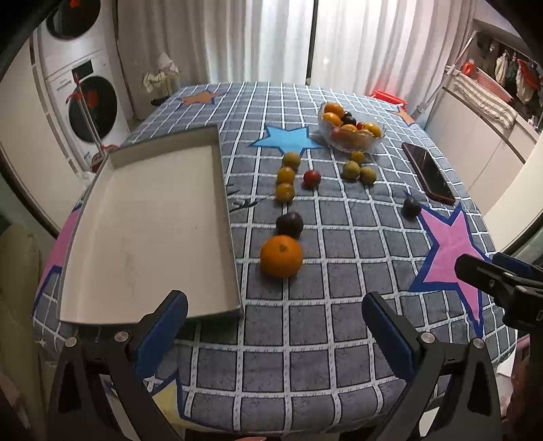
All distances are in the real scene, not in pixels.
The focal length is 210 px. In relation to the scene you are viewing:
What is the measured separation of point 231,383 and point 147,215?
0.692 ft

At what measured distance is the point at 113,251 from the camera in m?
0.20

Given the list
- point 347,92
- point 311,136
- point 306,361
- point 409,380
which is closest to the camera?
point 409,380

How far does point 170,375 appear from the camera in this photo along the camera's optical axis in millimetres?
133

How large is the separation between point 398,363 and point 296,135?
36.0cm

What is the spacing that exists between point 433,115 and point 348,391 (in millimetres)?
2149

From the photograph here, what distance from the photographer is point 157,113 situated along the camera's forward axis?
1.364 feet

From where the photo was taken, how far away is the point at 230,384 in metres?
0.14

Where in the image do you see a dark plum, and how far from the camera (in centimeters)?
[289, 223], 21.1 centimeters

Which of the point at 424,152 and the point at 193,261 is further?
the point at 424,152

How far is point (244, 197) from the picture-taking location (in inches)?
9.91

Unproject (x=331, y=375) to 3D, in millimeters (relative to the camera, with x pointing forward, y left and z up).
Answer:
(143, -49, -122)

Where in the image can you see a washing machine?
(106, 107)

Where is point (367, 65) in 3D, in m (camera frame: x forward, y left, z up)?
(1.101, -0.718, 1.273)

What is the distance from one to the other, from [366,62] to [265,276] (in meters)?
1.75

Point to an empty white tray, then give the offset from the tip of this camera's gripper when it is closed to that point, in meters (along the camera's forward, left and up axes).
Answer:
[149,221], offset (0.092, 0.151, 0.048)

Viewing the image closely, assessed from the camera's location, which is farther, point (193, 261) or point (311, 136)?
point (311, 136)

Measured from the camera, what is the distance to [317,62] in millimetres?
1145

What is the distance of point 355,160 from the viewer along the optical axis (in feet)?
0.98

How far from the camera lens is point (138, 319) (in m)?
0.16

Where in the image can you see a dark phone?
(428,171)
